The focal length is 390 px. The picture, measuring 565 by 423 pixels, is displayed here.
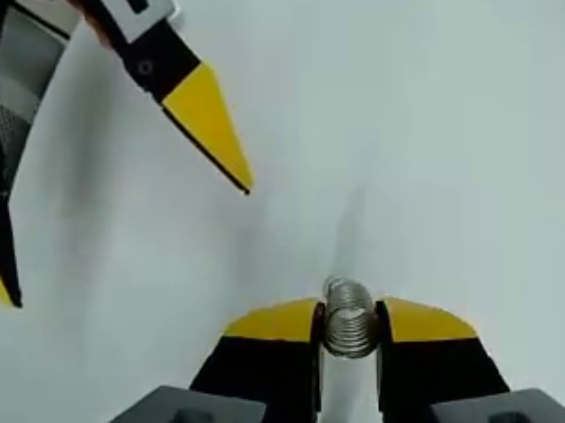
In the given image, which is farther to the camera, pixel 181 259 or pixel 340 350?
pixel 181 259

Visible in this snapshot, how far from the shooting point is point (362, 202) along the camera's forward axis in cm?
21.7

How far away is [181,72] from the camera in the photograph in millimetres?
127

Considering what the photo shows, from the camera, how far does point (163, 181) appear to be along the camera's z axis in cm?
22.5

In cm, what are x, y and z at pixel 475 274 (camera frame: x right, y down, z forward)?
(10.9, 4.0, 20.6)

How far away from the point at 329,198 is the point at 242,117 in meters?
0.071

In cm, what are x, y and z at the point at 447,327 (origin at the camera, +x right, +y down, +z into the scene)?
(3.9, 3.0, 8.8)

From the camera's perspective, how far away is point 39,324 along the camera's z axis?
0.696ft

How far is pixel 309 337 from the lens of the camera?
9.2cm

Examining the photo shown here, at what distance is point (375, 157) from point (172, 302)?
0.471 ft

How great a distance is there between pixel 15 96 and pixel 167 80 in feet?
0.662

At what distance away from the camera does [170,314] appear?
0.211 meters

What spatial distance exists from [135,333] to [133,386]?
0.111 feet

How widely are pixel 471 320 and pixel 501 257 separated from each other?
0.042 meters

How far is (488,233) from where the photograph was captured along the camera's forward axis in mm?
210

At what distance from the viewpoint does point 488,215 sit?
0.212 metres

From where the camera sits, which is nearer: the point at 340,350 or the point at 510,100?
the point at 340,350

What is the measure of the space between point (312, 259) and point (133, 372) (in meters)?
0.126

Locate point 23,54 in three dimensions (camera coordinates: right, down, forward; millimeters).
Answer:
(-195, -100, 224)

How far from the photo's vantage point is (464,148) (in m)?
0.220
